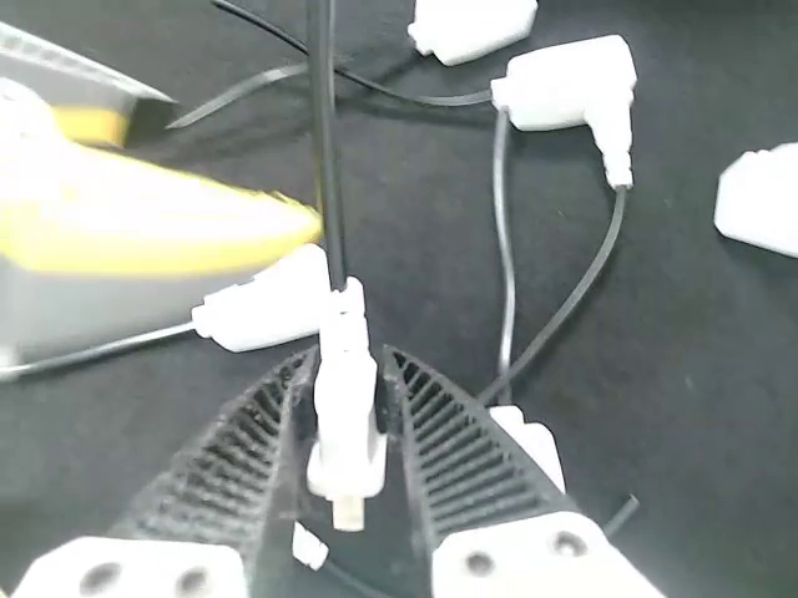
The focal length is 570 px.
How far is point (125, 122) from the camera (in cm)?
14.0
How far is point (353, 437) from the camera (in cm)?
11.8
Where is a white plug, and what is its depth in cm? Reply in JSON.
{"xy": [575, 84], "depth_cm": 23.8}
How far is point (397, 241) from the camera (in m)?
0.244
